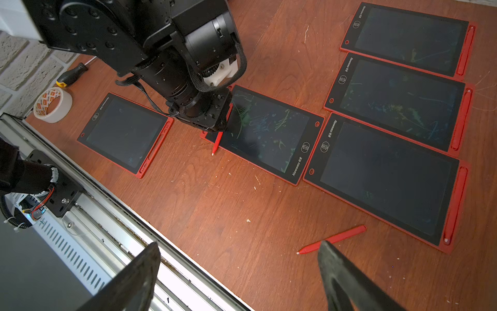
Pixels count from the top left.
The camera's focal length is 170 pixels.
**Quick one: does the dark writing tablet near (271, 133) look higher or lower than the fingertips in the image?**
higher

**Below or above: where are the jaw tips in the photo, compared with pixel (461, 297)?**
above

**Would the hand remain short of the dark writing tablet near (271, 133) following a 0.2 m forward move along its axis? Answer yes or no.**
yes

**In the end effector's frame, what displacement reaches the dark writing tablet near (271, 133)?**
right: 0.056 m, down: 0.033 m, forward: 0.266 m

